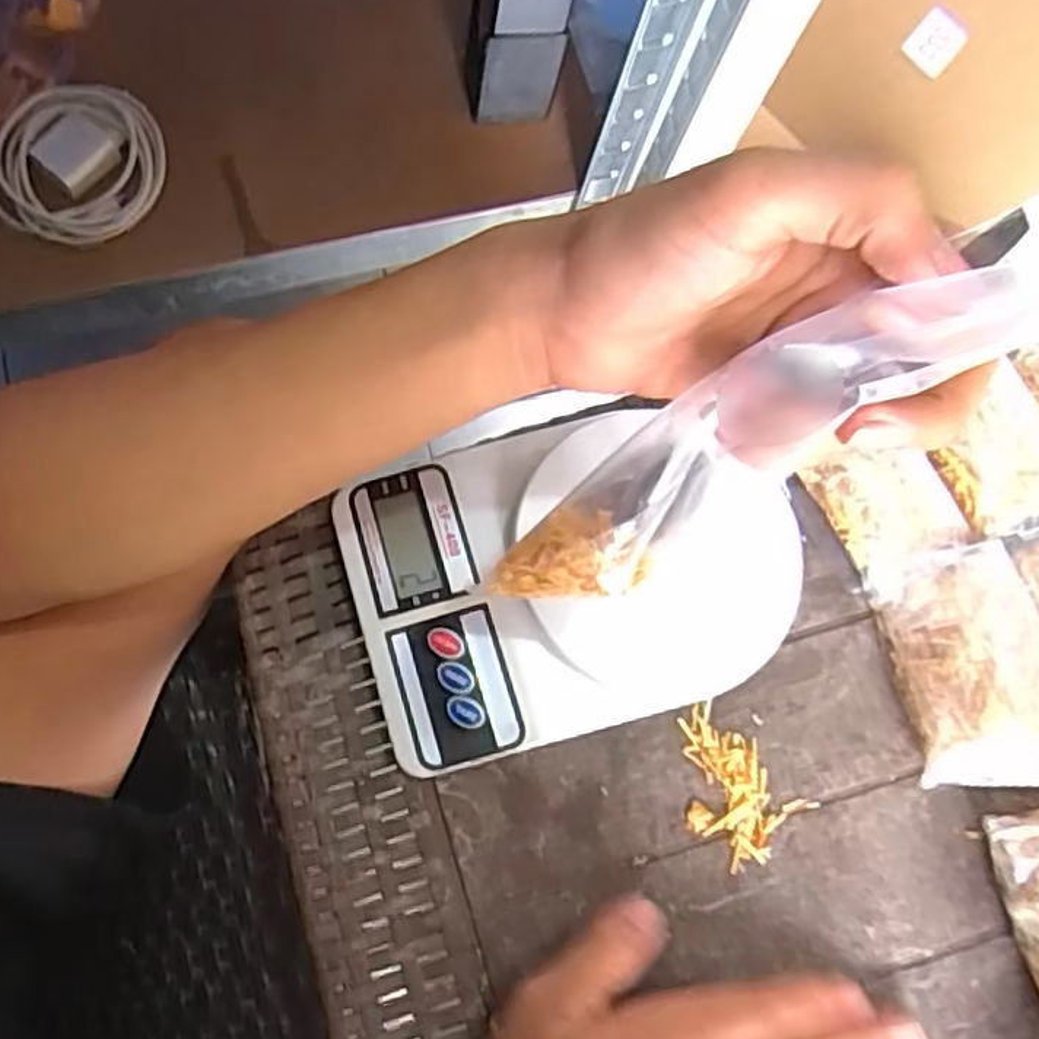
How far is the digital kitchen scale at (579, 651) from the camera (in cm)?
37.2
